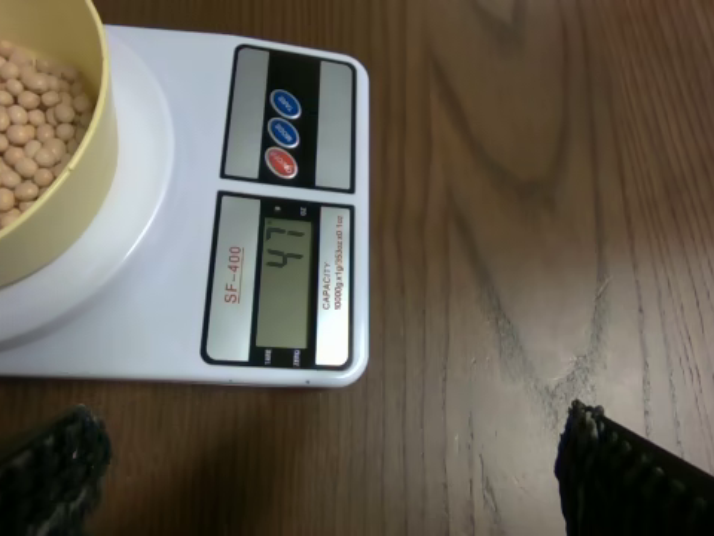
range to the scale seen at <170, 134> ... 0.182 m
point <537, 66>/the bowl seen at <46, 224> closer to camera ... The bowl seen at <46, 224>
point <211, 253> camera depth ... 0.182 m
far object point <200, 280> vs point <592, 72> ... Point <592, 72>
